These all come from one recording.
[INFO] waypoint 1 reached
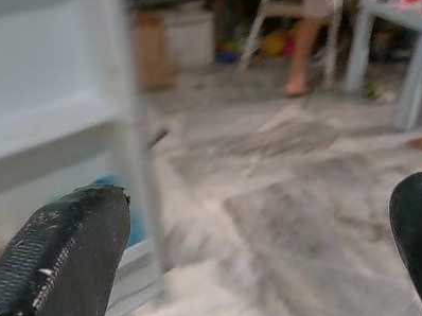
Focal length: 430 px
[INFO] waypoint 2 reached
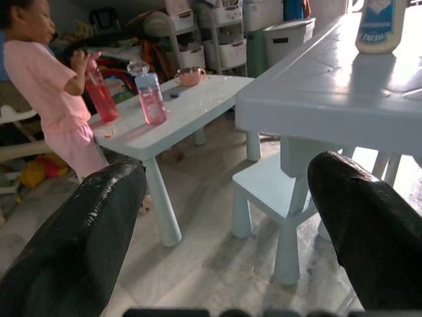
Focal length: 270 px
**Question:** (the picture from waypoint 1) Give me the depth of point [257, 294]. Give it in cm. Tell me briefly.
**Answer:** 108.4 cm, roughly.

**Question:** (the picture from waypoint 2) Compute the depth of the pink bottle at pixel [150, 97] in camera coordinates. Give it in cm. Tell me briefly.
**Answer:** 94.4 cm from the camera.

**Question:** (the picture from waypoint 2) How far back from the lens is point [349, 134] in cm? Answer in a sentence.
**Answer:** I'd say 26.7 cm.

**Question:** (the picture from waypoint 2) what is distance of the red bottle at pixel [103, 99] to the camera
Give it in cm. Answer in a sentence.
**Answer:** The red bottle at pixel [103, 99] sits about 107.0 cm away.

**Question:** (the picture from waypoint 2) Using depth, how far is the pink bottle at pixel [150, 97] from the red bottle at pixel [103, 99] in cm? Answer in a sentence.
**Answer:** The distance is about 25.3 cm.

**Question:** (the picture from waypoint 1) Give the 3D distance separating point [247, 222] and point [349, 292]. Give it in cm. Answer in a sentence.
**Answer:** It's about 38.1 cm.

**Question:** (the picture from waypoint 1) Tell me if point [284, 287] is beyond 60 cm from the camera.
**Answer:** yes

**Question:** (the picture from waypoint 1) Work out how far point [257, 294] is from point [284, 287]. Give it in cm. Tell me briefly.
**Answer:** Around 7.4 cm.

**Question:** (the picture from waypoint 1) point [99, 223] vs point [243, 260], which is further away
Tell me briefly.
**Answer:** Probably point [243, 260].

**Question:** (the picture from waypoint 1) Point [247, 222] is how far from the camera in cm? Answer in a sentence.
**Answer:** It's about 132.9 cm away.

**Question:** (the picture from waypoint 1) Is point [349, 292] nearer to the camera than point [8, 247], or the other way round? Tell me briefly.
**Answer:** point [8, 247]

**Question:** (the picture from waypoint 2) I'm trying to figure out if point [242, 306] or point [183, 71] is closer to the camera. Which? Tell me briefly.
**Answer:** Looks like point [242, 306].

